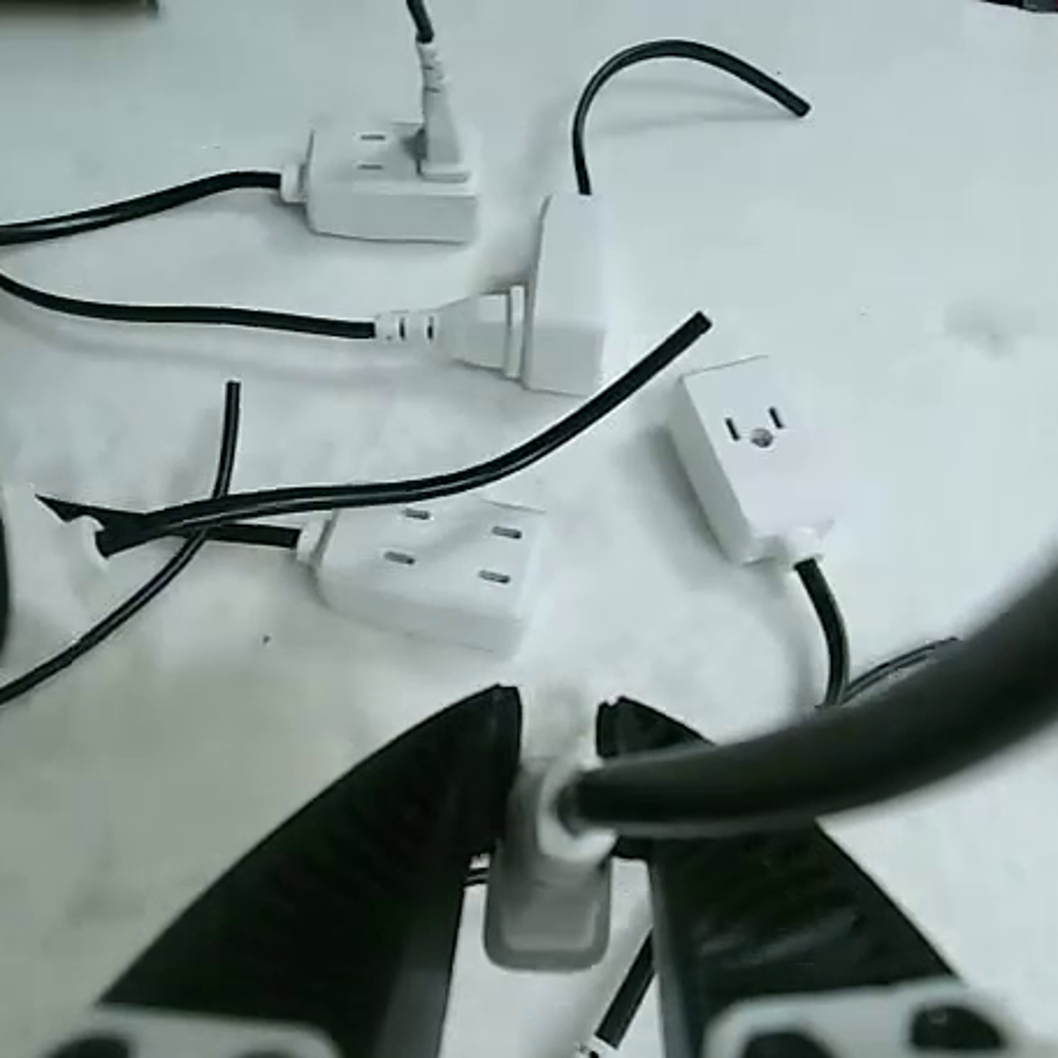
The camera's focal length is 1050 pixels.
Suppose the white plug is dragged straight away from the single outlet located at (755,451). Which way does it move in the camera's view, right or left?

left

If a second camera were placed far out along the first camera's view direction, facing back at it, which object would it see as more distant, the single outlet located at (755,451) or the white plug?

the white plug

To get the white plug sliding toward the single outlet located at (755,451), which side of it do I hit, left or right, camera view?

left

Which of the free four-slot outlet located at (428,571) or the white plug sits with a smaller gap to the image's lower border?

the white plug

